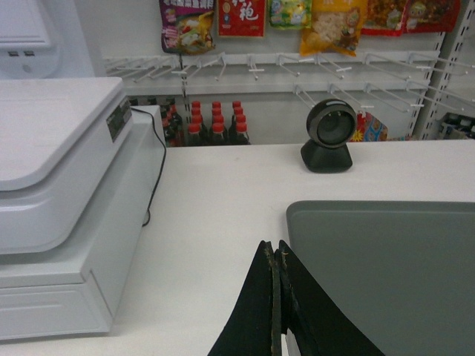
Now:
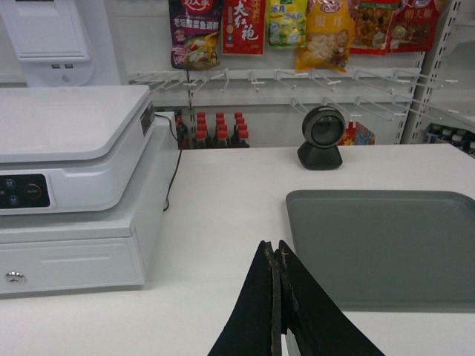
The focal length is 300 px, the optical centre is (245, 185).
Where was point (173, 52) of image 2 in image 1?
[163, 34]
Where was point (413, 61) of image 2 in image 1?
[432, 43]
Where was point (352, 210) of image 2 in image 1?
[363, 225]
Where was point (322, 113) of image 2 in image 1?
[330, 107]
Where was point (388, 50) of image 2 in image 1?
[404, 31]
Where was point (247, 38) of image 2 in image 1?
[246, 17]
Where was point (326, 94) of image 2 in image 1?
[334, 81]
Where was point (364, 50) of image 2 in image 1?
[377, 30]
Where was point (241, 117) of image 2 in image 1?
[240, 107]
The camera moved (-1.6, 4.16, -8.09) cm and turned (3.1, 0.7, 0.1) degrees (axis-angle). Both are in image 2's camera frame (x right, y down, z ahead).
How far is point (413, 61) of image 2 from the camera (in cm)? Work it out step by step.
Same point in image 1: (432, 43)
Lens distortion: small
Without the rotation = (432, 43) rotated by (-3.1, -0.7, -0.1) degrees = (422, 63)
Disparity in x = 422 - 413 = 9 px, too small to triangulate
Depth: about 111.5 cm
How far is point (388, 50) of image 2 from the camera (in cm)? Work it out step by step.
Same point in image 1: (404, 31)
Lens distortion: small
Without the rotation = (404, 31) rotated by (-3.1, -0.7, -0.1) degrees = (395, 52)
Disparity in x = 395 - 388 = 7 px, too small to triangulate
Depth: about 106.2 cm
